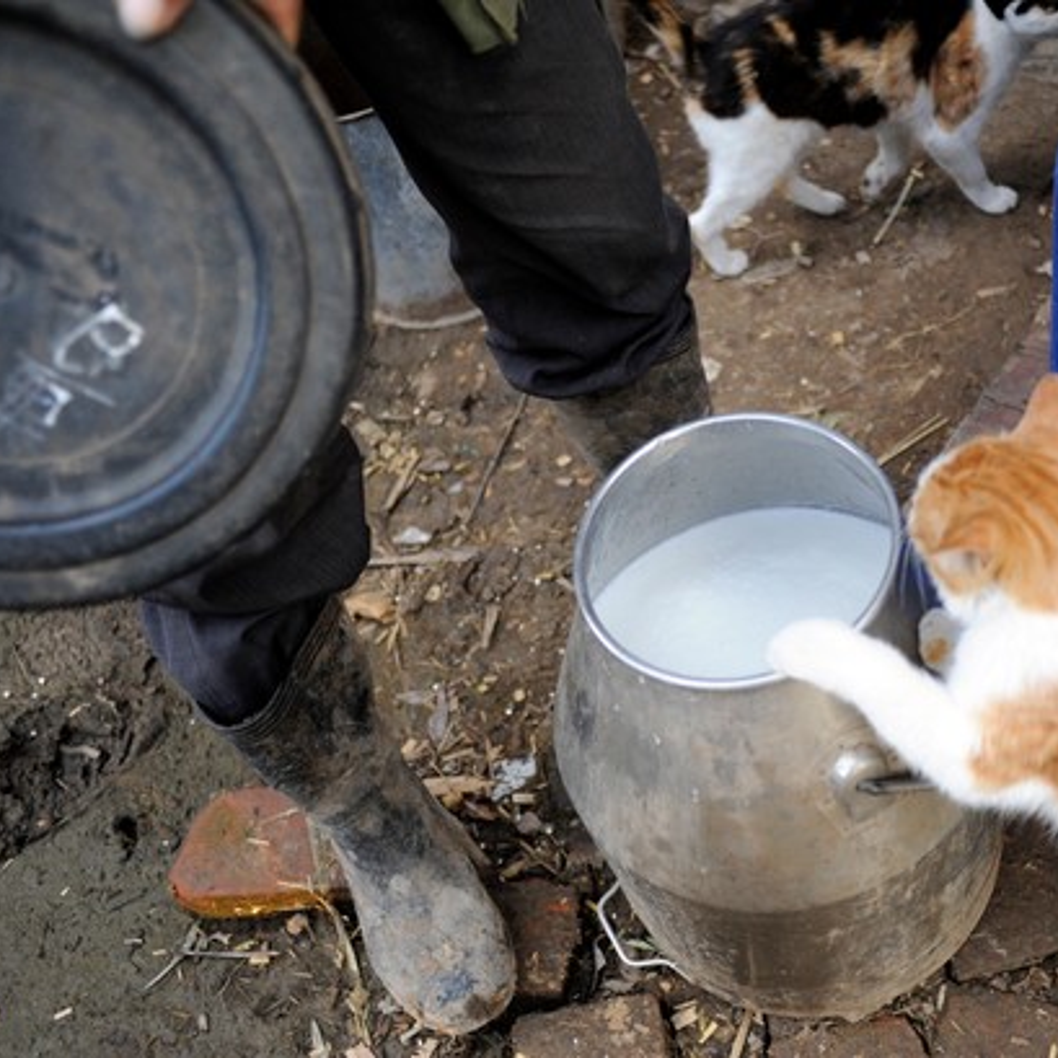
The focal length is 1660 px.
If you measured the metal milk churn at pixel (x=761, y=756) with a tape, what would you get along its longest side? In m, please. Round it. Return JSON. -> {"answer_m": 0.5}
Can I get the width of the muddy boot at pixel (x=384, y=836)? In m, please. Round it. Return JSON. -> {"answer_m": 0.1}
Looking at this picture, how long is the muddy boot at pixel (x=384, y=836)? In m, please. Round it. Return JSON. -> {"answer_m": 0.4}
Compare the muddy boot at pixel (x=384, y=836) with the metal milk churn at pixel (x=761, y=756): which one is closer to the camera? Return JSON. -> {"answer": "metal milk churn"}
